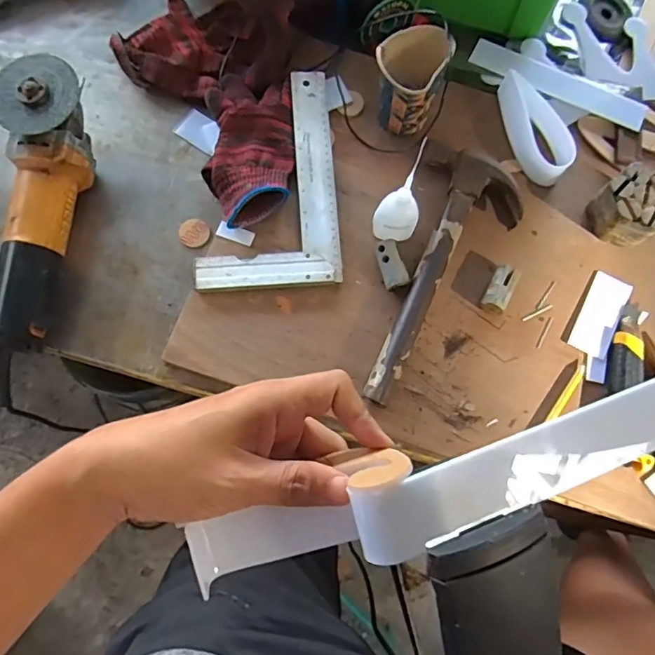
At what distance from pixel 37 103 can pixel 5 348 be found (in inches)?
9.48

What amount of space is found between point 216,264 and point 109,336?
134mm

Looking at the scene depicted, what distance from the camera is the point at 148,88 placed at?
0.63 m

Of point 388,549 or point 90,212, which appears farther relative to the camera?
point 90,212

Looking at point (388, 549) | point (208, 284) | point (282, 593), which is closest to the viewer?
point (388, 549)

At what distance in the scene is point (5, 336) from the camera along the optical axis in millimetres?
497

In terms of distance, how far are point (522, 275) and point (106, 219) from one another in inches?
18.04

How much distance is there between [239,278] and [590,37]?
51.6cm

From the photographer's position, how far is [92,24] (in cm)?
66.0

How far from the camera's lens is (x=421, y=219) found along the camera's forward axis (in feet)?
1.91

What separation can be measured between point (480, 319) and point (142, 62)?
1.569 ft

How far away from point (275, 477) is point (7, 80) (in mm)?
502

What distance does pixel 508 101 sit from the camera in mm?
602

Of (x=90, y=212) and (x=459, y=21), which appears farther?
(x=459, y=21)

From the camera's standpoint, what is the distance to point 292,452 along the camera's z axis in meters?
0.31

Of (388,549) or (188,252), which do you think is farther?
(188,252)

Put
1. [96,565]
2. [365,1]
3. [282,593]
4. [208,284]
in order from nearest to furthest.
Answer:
1. [282,593]
2. [208,284]
3. [365,1]
4. [96,565]

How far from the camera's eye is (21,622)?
0.27m

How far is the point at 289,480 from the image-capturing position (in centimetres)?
27.1

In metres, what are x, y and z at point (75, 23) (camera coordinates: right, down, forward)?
(-0.314, -0.379, 0.661)

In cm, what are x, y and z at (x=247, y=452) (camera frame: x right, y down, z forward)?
(-4.1, 6.4, 27.2)

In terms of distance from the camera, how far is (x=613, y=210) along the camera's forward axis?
0.54 metres

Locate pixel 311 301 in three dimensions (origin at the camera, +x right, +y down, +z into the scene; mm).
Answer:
(-17, -27, 551)
